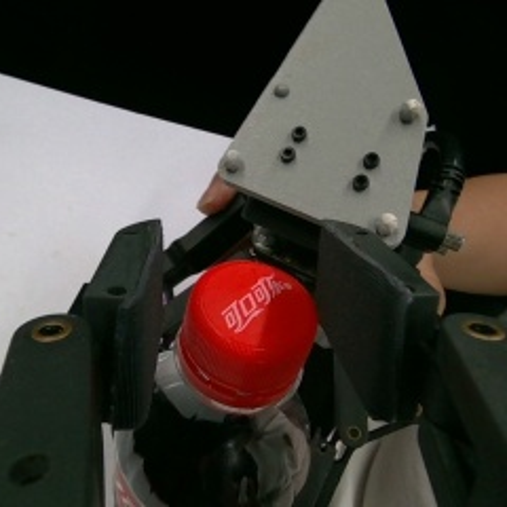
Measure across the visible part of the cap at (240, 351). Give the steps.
True size: about 3.9 cm
Endpoints: (221, 410), (269, 265)
Apparent size = sqrt((269 - 221)^2 + (410 - 265)^2) = 153 px
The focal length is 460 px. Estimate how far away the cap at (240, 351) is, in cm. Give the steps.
Depth = focal length * true size / apparent size = 460 * 3.9 / 153 = 11.7 cm
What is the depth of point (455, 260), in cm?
34.4
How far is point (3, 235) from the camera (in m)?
0.381
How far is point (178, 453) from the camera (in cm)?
13.1
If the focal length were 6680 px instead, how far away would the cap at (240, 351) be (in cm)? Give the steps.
Depth = focal length * true size / apparent size = 6680 * 3.9 / 153 = 170.3 cm
